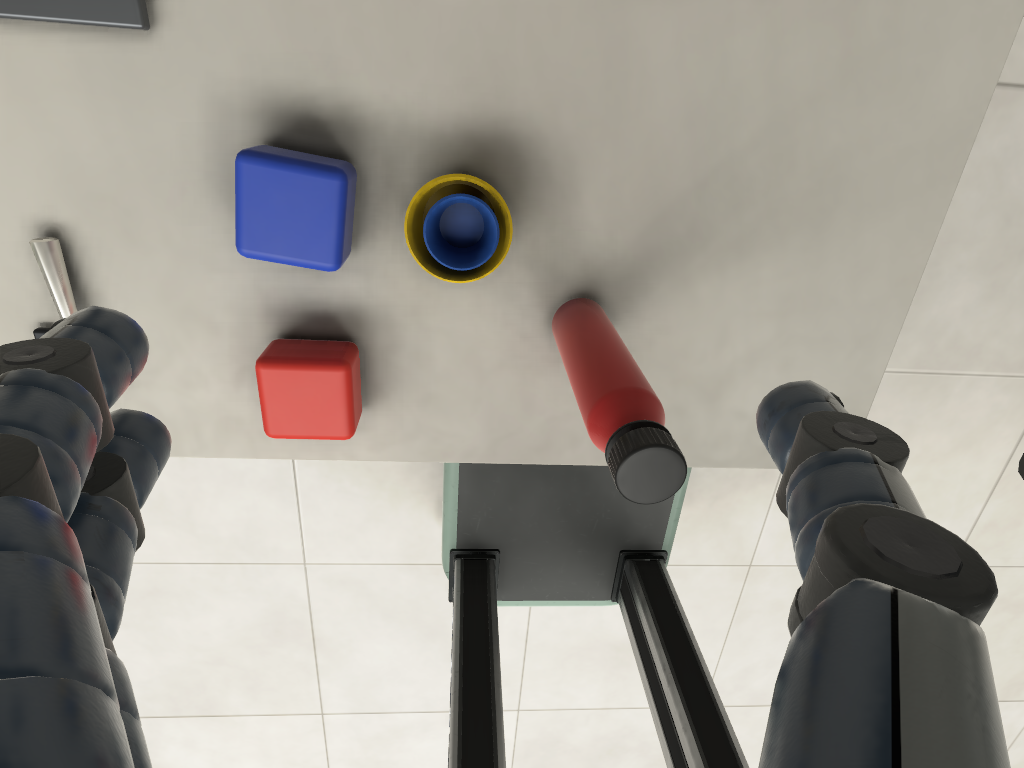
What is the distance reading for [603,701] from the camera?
1826 millimetres

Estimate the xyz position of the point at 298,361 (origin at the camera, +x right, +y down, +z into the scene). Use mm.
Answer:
(-111, -12, 303)

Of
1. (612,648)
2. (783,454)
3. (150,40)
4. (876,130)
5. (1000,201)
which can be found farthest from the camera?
(612,648)

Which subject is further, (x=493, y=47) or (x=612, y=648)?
(x=612, y=648)

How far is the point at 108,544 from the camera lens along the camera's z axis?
9.2cm

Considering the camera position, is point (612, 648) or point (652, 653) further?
point (612, 648)

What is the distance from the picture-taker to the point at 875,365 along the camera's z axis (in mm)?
364

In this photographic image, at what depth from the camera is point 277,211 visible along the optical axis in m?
0.267

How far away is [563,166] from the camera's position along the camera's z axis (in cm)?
29.9

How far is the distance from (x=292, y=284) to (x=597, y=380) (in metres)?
0.180

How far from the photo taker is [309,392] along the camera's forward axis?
1.013ft

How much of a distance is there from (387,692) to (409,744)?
0.261 metres

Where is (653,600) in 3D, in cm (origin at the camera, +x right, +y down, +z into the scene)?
(26.7, 40.9, 109.9)

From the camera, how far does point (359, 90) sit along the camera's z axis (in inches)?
10.91

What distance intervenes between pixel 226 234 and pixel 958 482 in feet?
5.991

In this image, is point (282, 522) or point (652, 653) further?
point (282, 522)

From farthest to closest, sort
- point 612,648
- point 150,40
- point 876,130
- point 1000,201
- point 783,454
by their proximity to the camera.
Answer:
1. point 612,648
2. point 1000,201
3. point 876,130
4. point 150,40
5. point 783,454

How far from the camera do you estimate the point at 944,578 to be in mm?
74

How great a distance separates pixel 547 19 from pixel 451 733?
89.6cm

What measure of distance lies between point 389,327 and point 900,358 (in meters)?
1.400

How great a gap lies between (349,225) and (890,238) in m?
0.296

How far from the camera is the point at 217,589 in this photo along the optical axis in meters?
1.516

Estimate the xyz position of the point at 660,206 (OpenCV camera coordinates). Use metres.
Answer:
(0.079, -0.095, 0.311)
